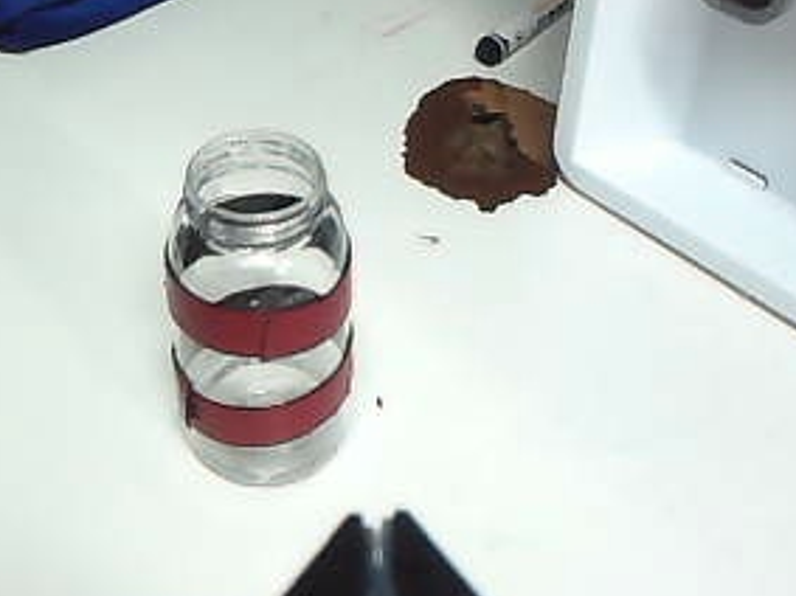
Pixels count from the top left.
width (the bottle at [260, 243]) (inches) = 2.3
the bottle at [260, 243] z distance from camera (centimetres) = 40.1
